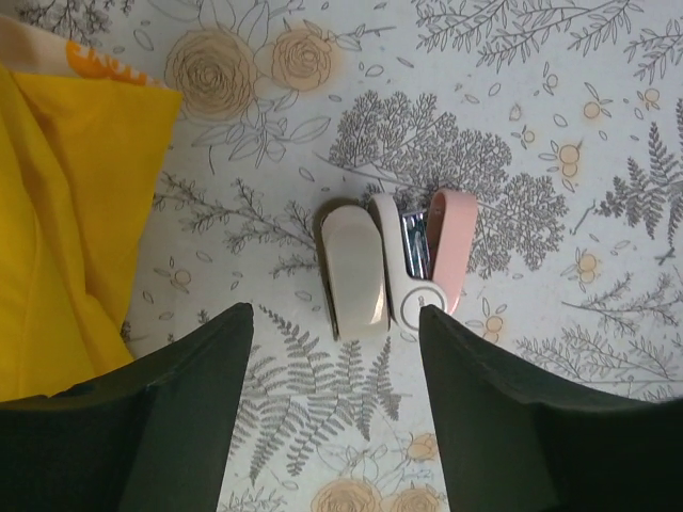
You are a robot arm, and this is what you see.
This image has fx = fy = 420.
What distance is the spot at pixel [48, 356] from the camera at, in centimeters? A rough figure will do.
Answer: Estimated at 13 centimeters.
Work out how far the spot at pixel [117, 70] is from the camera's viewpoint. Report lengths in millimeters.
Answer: 172 millimeters, roughly.
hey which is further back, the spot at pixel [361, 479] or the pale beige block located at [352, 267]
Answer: The spot at pixel [361, 479] is further.
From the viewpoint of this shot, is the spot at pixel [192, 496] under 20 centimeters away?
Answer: Yes.
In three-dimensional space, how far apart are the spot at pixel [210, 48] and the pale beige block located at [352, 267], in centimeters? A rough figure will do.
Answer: Looks like 11 centimeters.
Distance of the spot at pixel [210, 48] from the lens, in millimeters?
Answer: It's roughly 181 millimeters from the lens.
